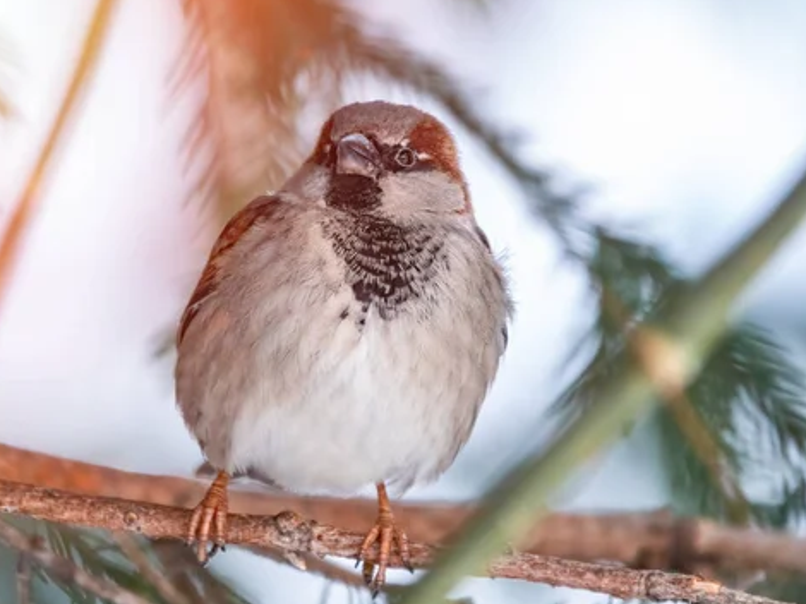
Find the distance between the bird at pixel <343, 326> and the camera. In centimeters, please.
37.3 cm

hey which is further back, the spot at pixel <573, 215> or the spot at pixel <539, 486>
The spot at pixel <573, 215>

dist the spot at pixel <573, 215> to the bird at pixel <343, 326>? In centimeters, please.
5.3 cm

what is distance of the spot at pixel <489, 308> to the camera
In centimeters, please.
39.3 cm

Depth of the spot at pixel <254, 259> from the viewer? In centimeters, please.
38.8 cm

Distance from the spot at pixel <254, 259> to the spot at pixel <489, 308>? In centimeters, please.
5.3 cm

